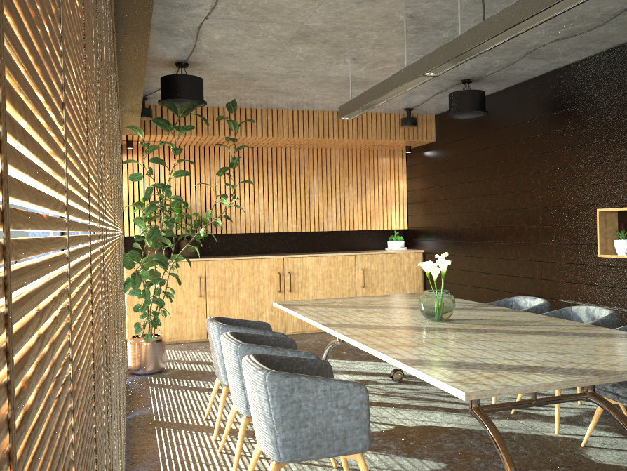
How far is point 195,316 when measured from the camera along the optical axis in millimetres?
9551

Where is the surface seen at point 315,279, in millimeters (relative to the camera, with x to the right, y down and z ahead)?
(41, 716, 10092)

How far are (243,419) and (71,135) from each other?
152 inches

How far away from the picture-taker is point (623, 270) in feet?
20.7

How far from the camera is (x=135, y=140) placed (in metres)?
9.27

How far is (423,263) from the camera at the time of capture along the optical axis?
5.01 meters

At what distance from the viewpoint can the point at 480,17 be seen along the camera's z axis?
5.39m

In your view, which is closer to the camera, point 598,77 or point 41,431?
point 41,431

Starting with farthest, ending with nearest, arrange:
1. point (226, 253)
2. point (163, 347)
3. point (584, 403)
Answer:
1. point (226, 253)
2. point (163, 347)
3. point (584, 403)

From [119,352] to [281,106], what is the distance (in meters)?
6.39

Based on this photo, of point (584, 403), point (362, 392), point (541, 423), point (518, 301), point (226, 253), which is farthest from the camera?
point (226, 253)

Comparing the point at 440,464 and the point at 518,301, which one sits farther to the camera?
the point at 518,301

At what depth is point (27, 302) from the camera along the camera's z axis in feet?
1.19

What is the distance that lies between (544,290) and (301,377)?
505 cm

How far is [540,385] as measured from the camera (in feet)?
9.62

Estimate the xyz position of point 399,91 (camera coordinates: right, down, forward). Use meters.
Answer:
(0.76, -1.27, 5.49)

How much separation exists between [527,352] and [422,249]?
7.08m

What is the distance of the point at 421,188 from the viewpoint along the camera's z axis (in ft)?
34.9

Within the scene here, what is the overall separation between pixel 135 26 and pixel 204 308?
5.98 m

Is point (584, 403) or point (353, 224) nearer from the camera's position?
point (584, 403)

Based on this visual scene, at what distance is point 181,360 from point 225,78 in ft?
12.0

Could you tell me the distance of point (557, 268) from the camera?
23.9 ft

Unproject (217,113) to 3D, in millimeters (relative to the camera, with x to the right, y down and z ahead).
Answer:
(-1403, -1778, 9097)
